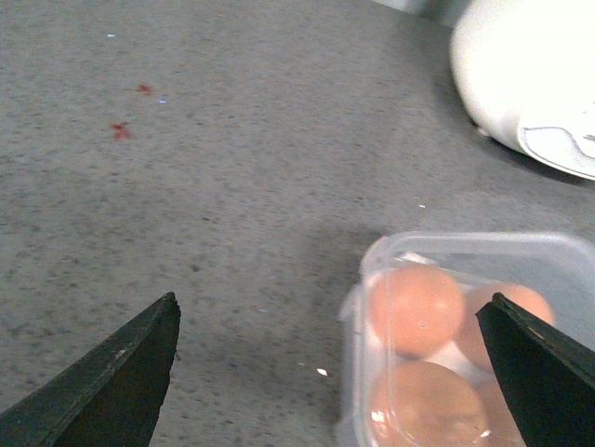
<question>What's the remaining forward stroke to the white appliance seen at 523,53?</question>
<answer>232 mm</answer>
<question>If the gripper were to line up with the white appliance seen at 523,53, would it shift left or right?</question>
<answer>Right</answer>
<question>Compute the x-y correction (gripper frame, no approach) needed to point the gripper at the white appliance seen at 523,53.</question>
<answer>164 mm right and 45 mm up</answer>
